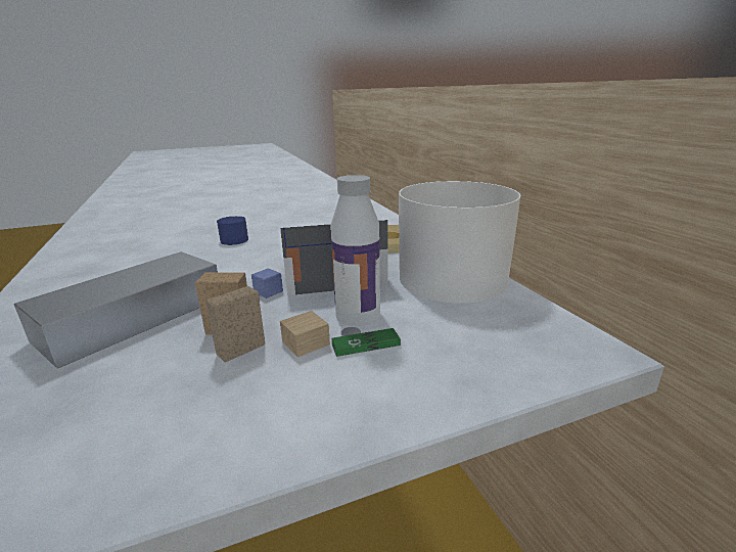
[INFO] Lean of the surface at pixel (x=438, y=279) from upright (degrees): 1 degree
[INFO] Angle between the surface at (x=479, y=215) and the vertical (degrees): 0 degrees
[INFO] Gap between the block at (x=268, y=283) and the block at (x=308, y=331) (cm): 9.3 centimeters
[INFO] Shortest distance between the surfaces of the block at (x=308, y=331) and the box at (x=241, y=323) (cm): 1.5 centimeters
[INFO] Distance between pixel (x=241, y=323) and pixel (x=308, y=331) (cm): 5.8 centimeters
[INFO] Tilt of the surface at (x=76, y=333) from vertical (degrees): 0 degrees
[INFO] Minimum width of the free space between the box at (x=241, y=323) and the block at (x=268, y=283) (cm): 8.3 centimeters
